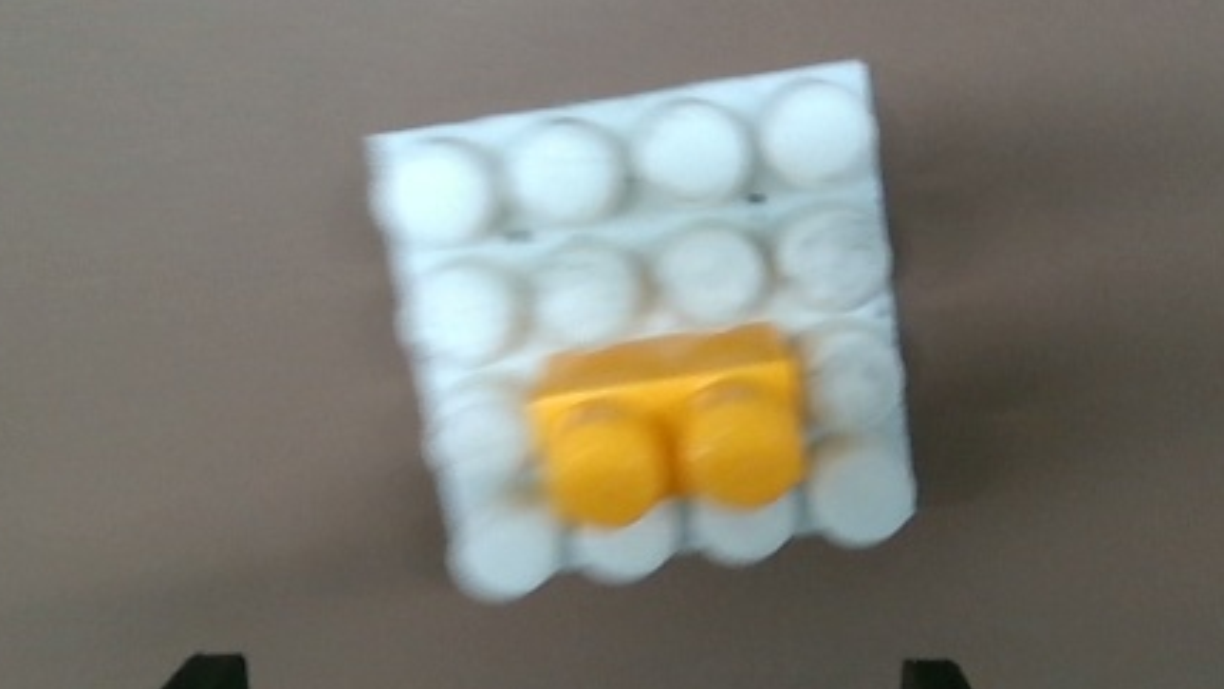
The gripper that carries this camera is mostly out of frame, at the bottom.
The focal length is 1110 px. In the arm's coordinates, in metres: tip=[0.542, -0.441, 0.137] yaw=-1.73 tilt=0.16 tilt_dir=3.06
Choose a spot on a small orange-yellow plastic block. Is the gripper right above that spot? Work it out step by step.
Small orange-yellow plastic block: pixel (644, 422)
Where the gripper would land: (598, 452)
Error right in the picture ≈ 0.011 m
Error up in the picture ≈ 0.004 m
Picture right, in the arm's axes = (cos(yaw), sin(yaw)) = (cos(-1.73), sin(-1.73)) = (-0.159, -0.987)
Picture up, in the arm's axes = (-sin(yaw), cos(yaw)) = (0.987, -0.159)
Move = error right × picture right + error up × picture up = 0.011 × (-0.159, -0.987) + 0.004 × (0.987, -0.159) = (0.002, -0.011) m
New position = tip + move = (0.542, -0.441) + (0.002, -0.011) = (0.544, -0.452) m
Length of the move = √(0.002² + (-0.011)²) = 0.011 m
Lined up (within 0.02 m)? 0.011 < 0.02, so yes
